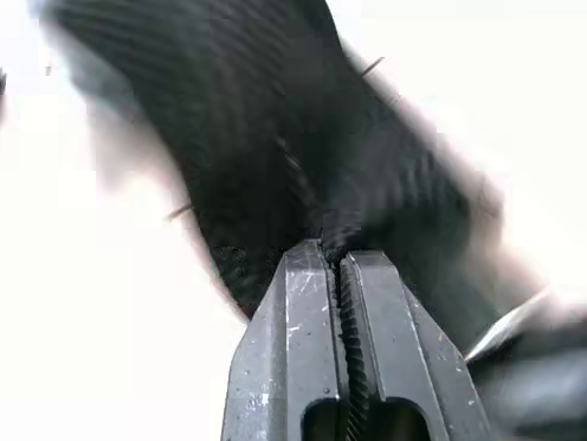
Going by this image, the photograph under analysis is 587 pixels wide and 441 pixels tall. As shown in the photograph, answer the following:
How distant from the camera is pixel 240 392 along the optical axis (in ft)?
0.196

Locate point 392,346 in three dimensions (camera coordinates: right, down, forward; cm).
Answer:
(1.4, 1.8, 6.5)

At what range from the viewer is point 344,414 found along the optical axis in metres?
0.060

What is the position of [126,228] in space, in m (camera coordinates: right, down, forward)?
(-0.079, 0.003, 0.219)

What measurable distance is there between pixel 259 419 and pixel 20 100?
29.1 centimetres

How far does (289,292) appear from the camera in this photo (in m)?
0.073

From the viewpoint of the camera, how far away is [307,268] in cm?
7.8

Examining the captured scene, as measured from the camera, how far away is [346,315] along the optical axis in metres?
0.073

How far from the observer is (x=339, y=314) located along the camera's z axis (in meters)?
0.072

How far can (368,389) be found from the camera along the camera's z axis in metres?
0.060

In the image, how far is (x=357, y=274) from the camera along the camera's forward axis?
0.252ft

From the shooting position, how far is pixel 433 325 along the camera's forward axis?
0.228ft

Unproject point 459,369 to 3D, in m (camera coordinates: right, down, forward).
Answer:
(0.023, 0.020, 0.064)
